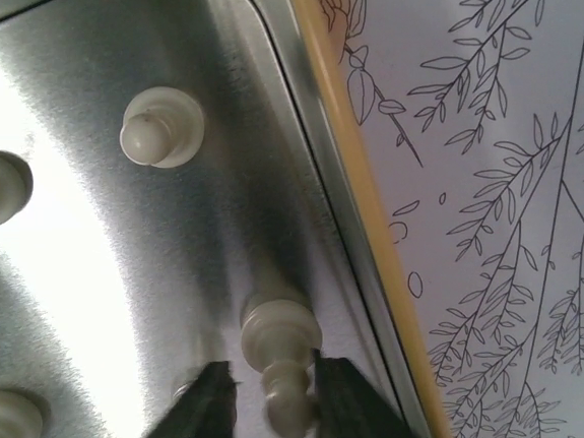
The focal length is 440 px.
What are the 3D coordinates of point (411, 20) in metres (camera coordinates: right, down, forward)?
(0.026, -0.043, 0.095)

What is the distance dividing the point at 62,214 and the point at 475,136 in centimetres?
9.7

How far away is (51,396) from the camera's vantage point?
4.30 inches

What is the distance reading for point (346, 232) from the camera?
103 millimetres

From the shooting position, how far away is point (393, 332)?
113mm

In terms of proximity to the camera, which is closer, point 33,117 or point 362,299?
point 33,117

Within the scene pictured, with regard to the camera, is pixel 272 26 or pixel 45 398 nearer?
pixel 272 26

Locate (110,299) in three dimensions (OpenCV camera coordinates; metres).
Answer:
(-0.044, 0.019, 0.102)

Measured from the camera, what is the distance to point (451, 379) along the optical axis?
0.128m

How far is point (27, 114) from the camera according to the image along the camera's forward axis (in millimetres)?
87

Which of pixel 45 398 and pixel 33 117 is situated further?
pixel 45 398

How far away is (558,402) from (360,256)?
0.288 feet

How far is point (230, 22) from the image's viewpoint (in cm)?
8.7

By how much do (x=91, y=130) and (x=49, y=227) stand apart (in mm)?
24

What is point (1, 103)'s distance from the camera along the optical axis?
86 millimetres

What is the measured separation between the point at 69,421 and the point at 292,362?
0.069 metres

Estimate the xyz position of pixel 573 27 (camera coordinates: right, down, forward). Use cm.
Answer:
(6.3, -4.3, 10.0)

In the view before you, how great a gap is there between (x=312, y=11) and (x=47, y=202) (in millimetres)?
69

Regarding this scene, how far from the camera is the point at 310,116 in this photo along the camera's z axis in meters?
0.093

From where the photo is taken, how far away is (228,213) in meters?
0.099

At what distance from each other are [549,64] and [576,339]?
0.260 ft
